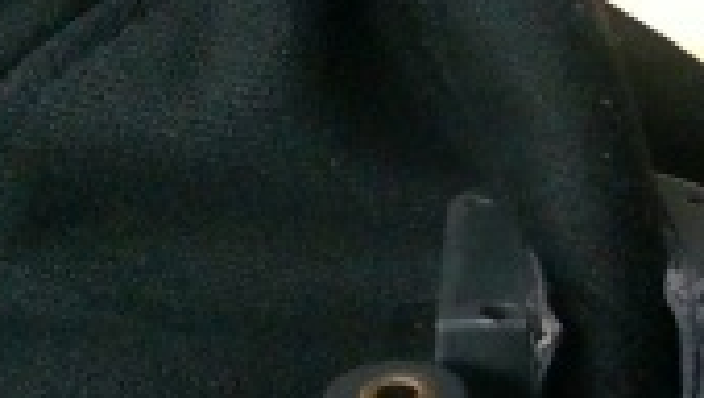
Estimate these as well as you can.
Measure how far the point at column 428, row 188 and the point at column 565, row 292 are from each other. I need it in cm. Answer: 4.4cm.
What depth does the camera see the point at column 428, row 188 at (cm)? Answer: 12.8cm.
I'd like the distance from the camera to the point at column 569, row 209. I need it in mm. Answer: 88mm.
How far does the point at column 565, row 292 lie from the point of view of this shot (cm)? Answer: 8.7cm.
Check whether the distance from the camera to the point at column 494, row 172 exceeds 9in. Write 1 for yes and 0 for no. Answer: 0
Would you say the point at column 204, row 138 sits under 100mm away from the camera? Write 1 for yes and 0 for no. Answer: 0
